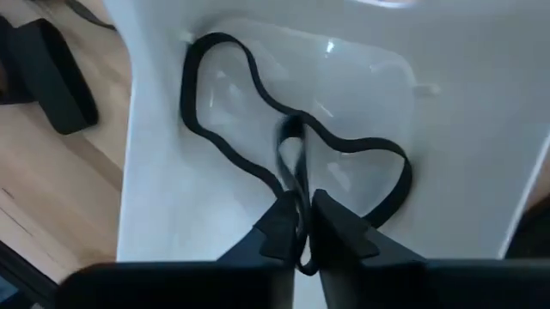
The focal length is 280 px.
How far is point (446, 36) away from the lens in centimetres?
15.1

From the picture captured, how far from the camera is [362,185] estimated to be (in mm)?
167

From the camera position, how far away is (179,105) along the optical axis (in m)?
0.158

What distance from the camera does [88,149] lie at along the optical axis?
0.551ft

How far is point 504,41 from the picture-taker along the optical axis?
150 mm

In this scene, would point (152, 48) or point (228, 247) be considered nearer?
point (152, 48)

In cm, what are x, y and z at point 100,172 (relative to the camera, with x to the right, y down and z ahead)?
(-11.1, 1.1, 17.1)

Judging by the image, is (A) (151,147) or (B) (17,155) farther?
(B) (17,155)

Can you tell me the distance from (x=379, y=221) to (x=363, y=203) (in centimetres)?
1.5

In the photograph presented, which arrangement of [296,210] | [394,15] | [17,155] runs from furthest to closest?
[17,155] → [394,15] → [296,210]

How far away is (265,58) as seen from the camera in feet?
0.509

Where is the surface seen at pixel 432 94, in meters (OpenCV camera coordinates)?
(0.086, -0.034, 0.157)

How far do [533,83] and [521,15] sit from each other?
0.124ft

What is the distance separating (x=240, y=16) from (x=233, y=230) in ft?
0.409

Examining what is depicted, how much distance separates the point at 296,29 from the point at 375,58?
0.154 ft

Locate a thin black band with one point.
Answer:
(301, 202)

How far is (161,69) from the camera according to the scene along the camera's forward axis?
0.411 feet

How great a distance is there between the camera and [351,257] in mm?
61
